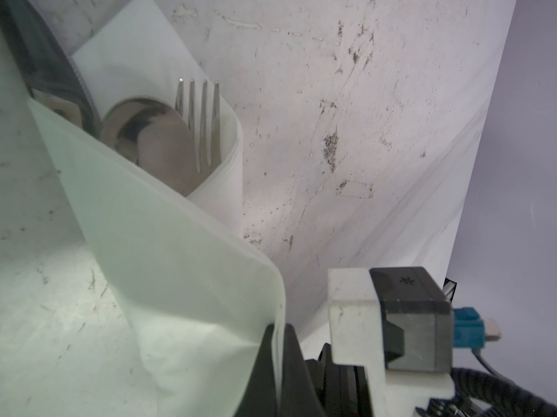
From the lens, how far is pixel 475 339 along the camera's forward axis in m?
0.09

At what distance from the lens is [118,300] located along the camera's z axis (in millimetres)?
114

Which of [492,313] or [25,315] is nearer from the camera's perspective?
[25,315]

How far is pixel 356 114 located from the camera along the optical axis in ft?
0.59

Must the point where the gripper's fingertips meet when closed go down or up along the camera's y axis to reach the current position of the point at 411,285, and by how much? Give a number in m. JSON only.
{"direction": "up", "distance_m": 0.020}

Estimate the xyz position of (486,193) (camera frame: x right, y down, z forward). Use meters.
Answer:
(0.387, -0.027, 0.430)

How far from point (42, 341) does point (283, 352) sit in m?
0.11

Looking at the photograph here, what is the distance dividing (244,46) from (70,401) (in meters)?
0.18

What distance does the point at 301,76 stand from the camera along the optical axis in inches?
5.59

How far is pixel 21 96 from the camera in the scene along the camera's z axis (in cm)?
7.9

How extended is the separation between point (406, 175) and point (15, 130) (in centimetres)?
29.0

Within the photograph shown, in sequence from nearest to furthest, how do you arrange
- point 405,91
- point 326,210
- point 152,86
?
point 152,86
point 326,210
point 405,91

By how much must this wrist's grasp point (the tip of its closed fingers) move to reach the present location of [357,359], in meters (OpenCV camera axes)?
(0.031, 0.007, 0.000)

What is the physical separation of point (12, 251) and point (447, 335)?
0.16 metres

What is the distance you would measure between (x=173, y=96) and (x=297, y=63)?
7.5cm

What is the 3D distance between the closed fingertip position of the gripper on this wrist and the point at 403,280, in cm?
5.8

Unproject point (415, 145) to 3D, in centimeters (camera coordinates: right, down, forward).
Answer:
(14.8, -6.3, 25.0)

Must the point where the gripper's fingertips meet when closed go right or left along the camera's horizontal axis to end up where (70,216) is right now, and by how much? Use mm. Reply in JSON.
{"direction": "left", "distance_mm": 84}

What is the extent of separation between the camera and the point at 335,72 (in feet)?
0.51

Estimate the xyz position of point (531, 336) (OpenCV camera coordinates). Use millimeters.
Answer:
(481, 227, 442)

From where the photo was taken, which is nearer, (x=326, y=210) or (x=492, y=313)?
(x=326, y=210)

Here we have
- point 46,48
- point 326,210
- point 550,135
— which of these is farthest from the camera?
point 550,135

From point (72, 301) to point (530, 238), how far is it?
1.983ft

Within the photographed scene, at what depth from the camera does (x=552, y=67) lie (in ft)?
1.09

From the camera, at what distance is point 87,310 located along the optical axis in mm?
109

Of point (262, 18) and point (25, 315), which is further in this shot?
point (262, 18)

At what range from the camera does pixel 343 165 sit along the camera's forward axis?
0.19 metres
